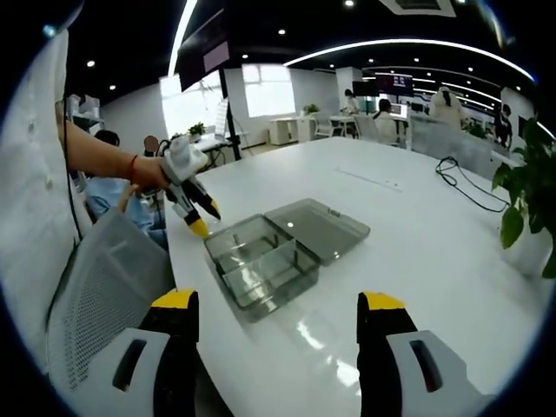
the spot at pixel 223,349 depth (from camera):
0.17m
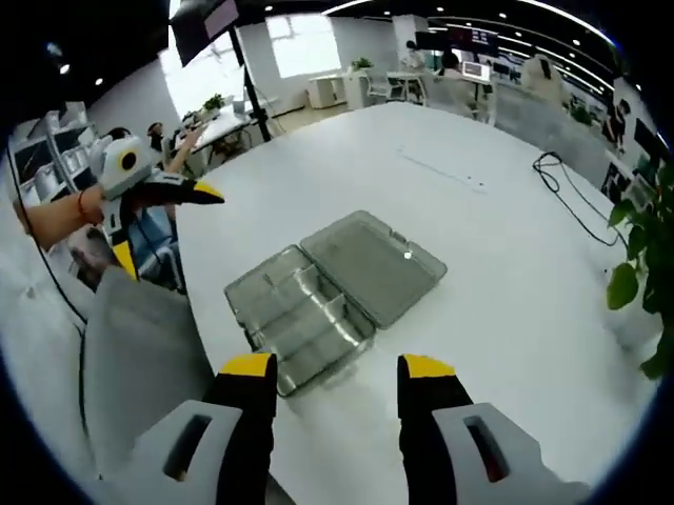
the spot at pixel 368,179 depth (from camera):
0.45m
